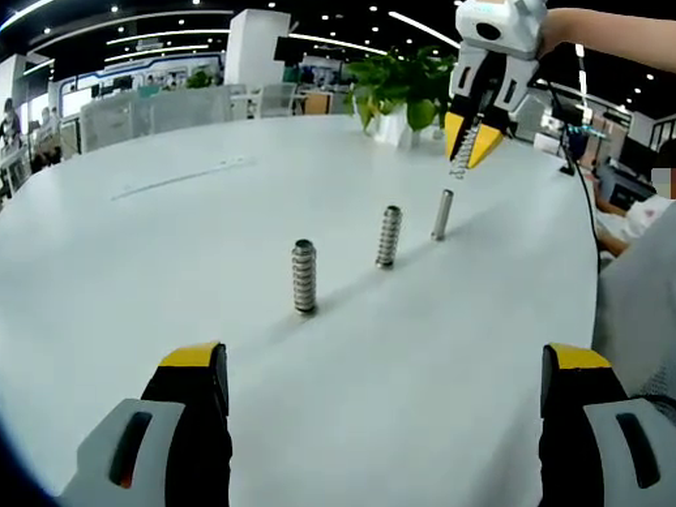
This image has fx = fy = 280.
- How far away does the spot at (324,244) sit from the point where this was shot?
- 11 inches
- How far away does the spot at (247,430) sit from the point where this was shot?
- 5 inches
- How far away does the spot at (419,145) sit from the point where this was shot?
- 30 inches
